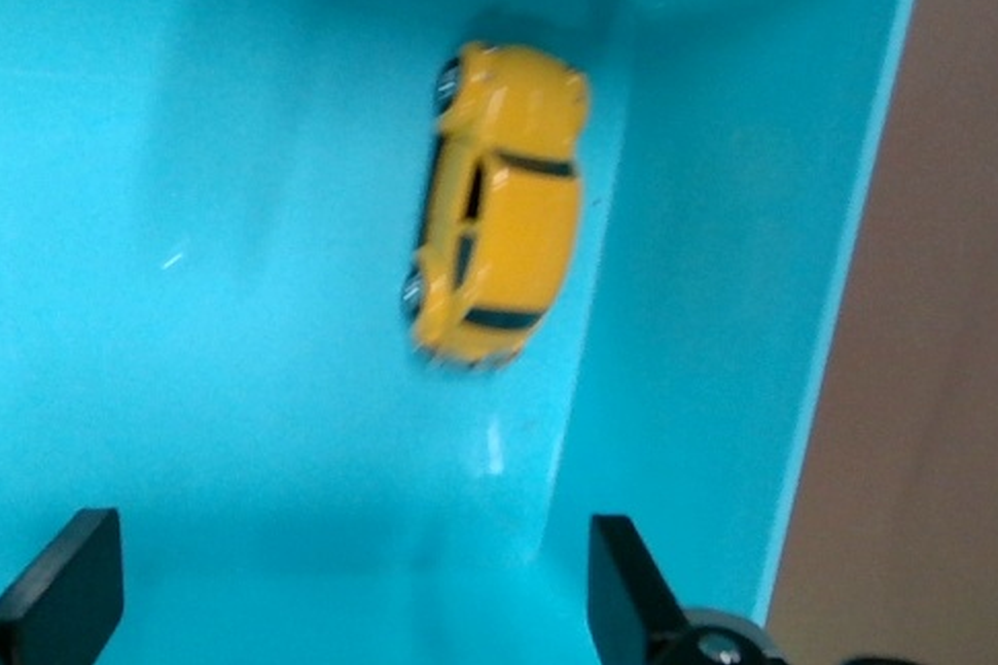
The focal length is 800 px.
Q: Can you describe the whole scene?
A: A yellow toy car with dark windows rests inside a smooth blue bin that is otherwise empty. Two black gripper fingers reach in from the bottom edge of the view, and a plain brown surface is visible outside the bin on the right.
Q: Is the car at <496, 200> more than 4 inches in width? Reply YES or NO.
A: NO
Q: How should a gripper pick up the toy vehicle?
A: Grasp it gently across its narrow width, with one finger on each side of the body, and lift straight up.
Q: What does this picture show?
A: A yellow toy car sits in a bright blue bin, with the dark fingers of a gripper visible at the bottom of the picture.
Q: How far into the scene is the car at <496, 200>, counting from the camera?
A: 9.8 inches
